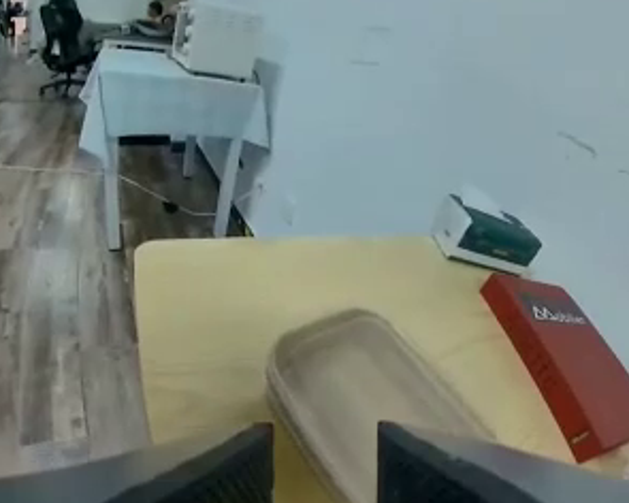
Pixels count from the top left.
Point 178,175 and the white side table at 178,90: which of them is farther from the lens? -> point 178,175
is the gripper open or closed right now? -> The gripper is open, with a gap between its two black fingers.
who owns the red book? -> Can't tell from the photo.
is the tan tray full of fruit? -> No, it looks empty.
